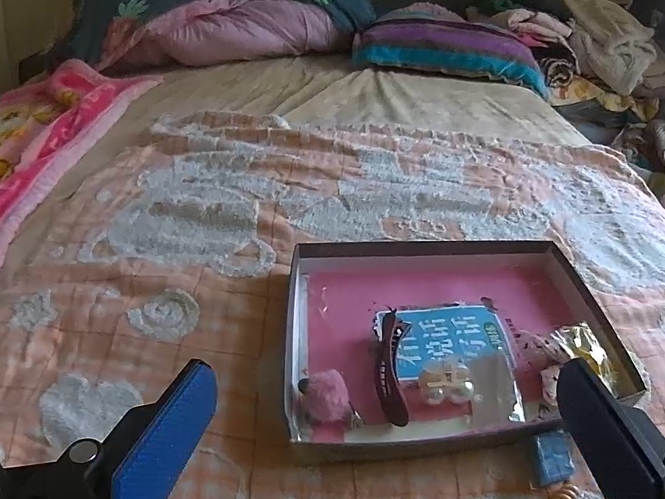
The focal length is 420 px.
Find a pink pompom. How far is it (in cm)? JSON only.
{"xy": [325, 401], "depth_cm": 29.6}
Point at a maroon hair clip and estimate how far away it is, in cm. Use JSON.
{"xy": [393, 328], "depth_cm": 35.8}
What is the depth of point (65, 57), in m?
0.980
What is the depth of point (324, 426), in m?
0.307
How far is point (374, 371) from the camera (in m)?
0.355
